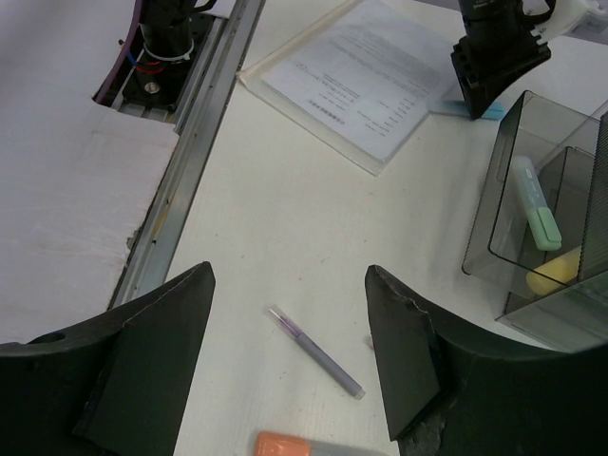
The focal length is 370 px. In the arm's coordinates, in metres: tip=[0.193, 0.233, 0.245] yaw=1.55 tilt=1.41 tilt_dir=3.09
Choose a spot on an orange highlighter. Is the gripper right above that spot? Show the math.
Orange highlighter: at (286, 443)
Where the gripper would land: (255, 371)
Offset right in the image: about 0.029 m
Offset up in the image: about -0.058 m
Image right, in the arm's axes = (cos(yaw), sin(yaw)) = (cos(1.55), sin(1.55)) = (0.021, 1.000)
Image up, in the arm's axes = (-sin(yaw), cos(yaw)) = (-1.000, 0.021)
Move = offset right * image right + offset up * image up = 0.029 * (0.021, 1.000) + (-0.058) * (-1.000, 0.021) = (0.059, 0.028) m
New position = tip + move = (0.193, 0.233) + (0.059, 0.028) = (0.252, 0.261) m
Distance to move = sqrt(0.059^2 + 0.028^2) = 0.065 m
Lined up (within 0.02 m)? 0.065 >= 0.02, so no
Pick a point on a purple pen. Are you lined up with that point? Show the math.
Purple pen: at (315, 352)
Where the gripper would land: (255, 371)
Offset right in the image: about 0.056 m
Offset up in the image: about 0.017 m
Image right, in the arm's axes = (cos(yaw), sin(yaw)) = (cos(1.55), sin(1.55)) = (0.021, 1.000)
Image up, in the arm's axes = (-sin(yaw), cos(yaw)) = (-1.000, 0.021)
Move = offset right * image right + offset up * image up = 0.056 * (0.021, 1.000) + 0.017 * (-1.000, 0.021) = (-0.016, 0.056) m
New position = tip + move = (0.193, 0.233) + (-0.016, 0.056) = (0.177, 0.289) m
Distance to move = sqrt((-0.016)^2 + 0.056^2) = 0.058 m
Lined up (within 0.02 m)? 0.058 >= 0.02, so no
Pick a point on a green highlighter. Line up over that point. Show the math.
Green highlighter: at (537, 203)
Where the gripper would land: (255, 371)
Offset right in the image: about 0.282 m
Offset up in the image: about 0.163 m
Image right, in the arm's axes = (cos(yaw), sin(yaw)) = (cos(1.55), sin(1.55)) = (0.021, 1.000)
Image up, in the arm's axes = (-sin(yaw), cos(yaw)) = (-1.000, 0.021)
Move = offset right * image right + offset up * image up = 0.282 * (0.021, 1.000) + 0.163 * (-1.000, 0.021) = (-0.157, 0.285) m
New position = tip + move = (0.193, 0.233) + (-0.157, 0.285) = (0.036, 0.518) m
Distance to move = sqrt((-0.157)^2 + 0.285^2) = 0.325 m
Lined up before the move (within 0.02 m)? 0.325 >= 0.02, so no
